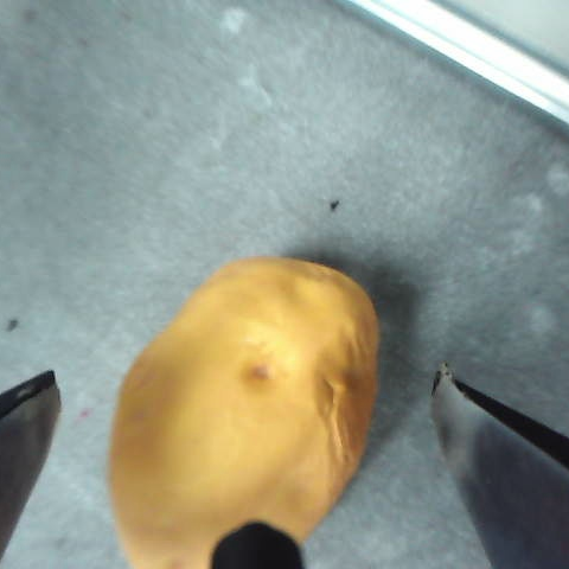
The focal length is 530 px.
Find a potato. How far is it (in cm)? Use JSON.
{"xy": [242, 420], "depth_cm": 11.7}
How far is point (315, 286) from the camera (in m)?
0.129
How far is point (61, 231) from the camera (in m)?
0.197
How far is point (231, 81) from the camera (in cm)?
19.4
